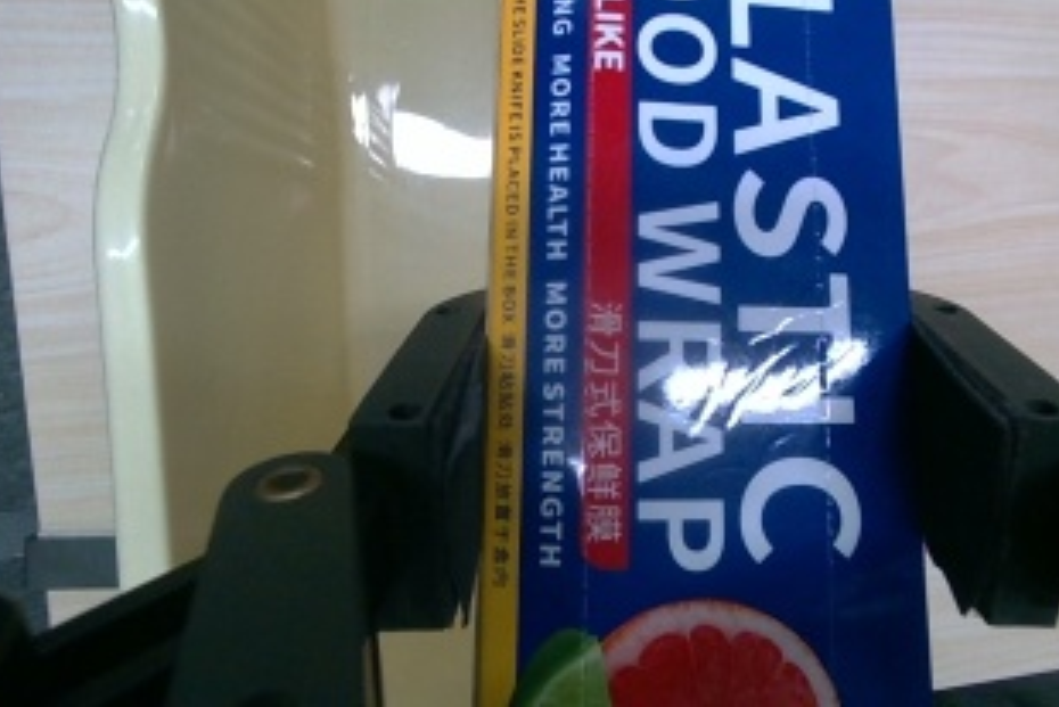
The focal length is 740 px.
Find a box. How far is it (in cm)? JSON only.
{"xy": [705, 578], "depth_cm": 8.5}
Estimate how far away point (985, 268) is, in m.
0.348
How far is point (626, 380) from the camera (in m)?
0.090
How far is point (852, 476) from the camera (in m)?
0.090
